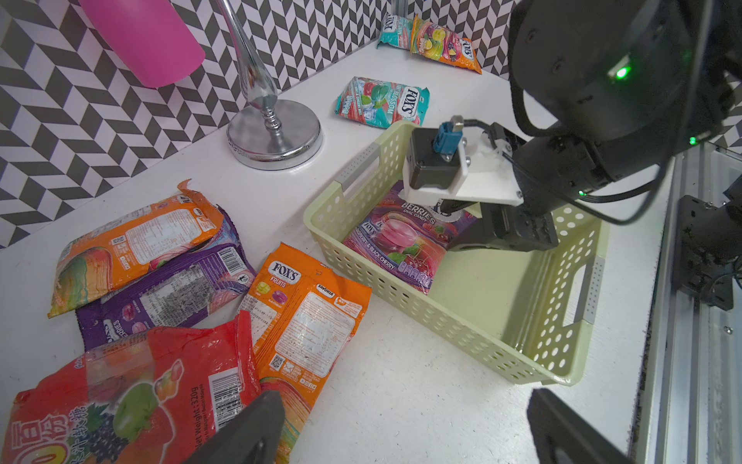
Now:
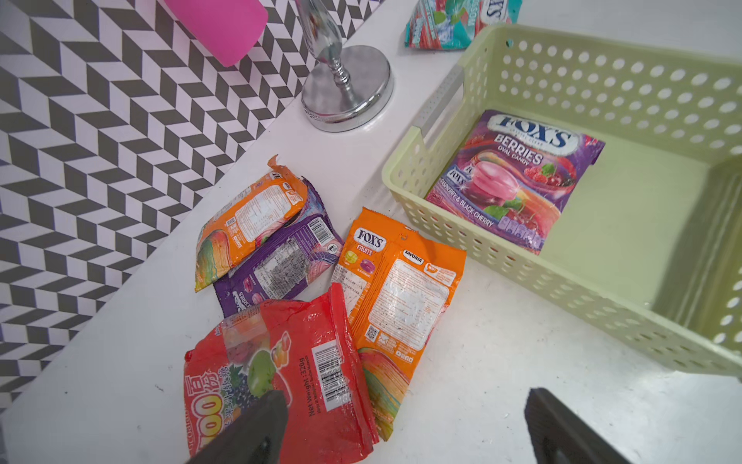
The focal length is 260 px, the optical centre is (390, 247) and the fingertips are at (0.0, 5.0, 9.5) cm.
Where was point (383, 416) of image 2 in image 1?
[280, 448]
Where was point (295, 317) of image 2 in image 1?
[192, 344]
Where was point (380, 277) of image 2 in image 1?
[291, 308]
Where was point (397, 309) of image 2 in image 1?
[305, 339]
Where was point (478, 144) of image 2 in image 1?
[389, 206]
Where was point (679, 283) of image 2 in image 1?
[517, 320]
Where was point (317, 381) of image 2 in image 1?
[210, 411]
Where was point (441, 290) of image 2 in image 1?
[348, 321]
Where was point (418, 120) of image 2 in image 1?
[340, 177]
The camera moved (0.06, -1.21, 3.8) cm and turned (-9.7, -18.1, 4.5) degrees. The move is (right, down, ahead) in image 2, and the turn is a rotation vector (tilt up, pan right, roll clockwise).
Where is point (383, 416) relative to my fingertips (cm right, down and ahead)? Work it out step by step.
Match in image 1: (280, 448)
Lens distortion: small
Corrected for the turn = (280, 448) rotated by (9.7, 18.1, -4.5) degrees = (386, 379)
Parallax in y = 379 - 416 = -37 px
Pixels from centre = 379 - 247 = 132 px
Depth = (focal length * move down - pixels from centre * move ahead) / parallax = (260 * (-1.21) - 132 * 3.8) / (-37) = (-314.6 - 501.6) / (-37) = -816.2 / (-37) = 22.1 cm
Right of the camera: about -0.7 cm
Down from the camera: about 13.5 cm
From the fingertips = (right, down, depth) - fingertips = (-0.7, 13.5, 22.1) - (0.0, 5.0, 9.5) = (-0.7, 8.5, 12.6) cm
Between the fingers? no
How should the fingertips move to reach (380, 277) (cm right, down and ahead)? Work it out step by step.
Match in image 1: (291, 308)
Lens distortion: small, but non-square pixels can throw off triangulation
Estimated depth: about 26.3 cm
Right of the camera: about -1.1 cm
Down from the camera: about 2.9 cm
From the fingertips = (right, down, depth) - fingertips = (-1.1, 2.9, 26.3) - (0.0, 5.0, 9.5) = (-1.1, -2.1, 16.8) cm
Between the fingers? no
